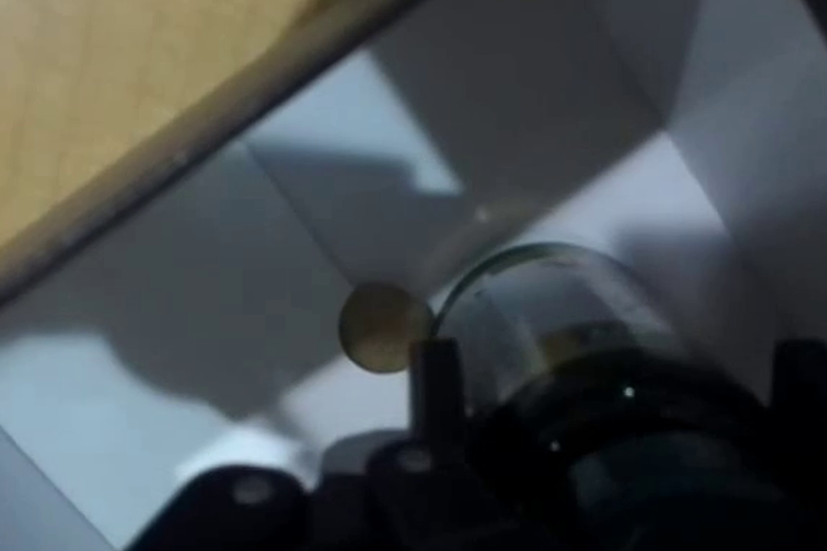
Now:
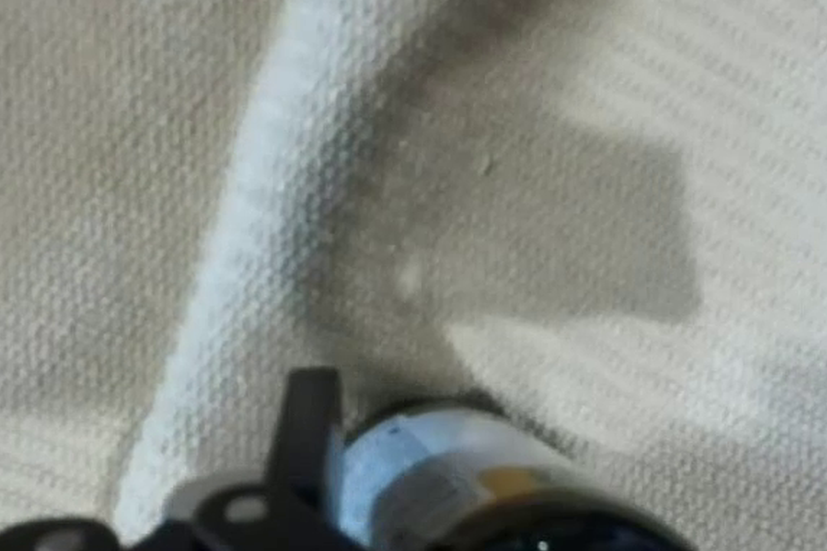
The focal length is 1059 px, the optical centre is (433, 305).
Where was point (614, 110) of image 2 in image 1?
out of view
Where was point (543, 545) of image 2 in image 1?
moved
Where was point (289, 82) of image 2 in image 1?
out of view
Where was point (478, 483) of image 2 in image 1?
moved
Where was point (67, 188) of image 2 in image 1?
out of view
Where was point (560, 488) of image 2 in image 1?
moved
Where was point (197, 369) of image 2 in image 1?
out of view
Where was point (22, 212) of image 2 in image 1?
out of view
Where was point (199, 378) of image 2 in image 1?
out of view
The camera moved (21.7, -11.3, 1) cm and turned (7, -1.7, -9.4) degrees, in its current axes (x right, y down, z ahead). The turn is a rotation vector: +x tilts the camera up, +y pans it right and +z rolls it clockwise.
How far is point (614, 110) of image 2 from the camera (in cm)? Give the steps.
Match in image 1: out of view, so can't triangulate
Depth by eye ≈ 20.1 cm
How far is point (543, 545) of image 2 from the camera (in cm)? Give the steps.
Match in image 1: it moved, so can't triangulate
Depth by eye ≈ 14.7 cm
